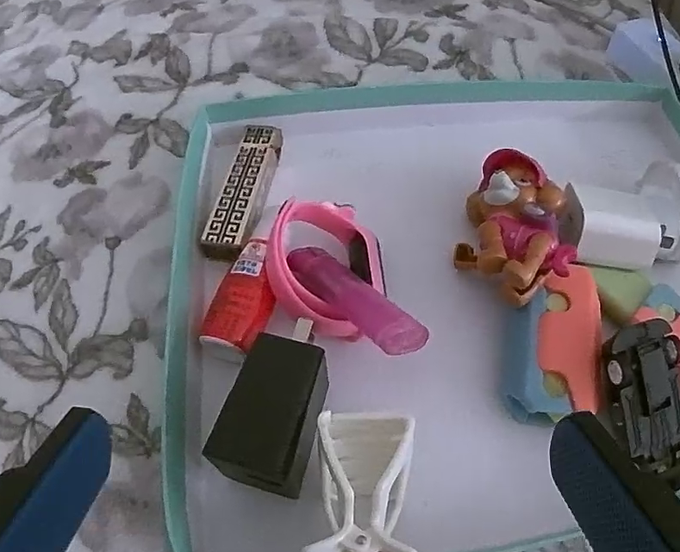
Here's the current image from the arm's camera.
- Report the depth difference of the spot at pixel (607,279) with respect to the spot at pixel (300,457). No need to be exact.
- 5 cm
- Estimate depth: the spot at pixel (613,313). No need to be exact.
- 22 cm
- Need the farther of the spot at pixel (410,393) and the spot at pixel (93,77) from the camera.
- the spot at pixel (93,77)
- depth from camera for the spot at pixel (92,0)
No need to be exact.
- 41 cm
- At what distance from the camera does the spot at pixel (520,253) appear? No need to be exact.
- 20 cm
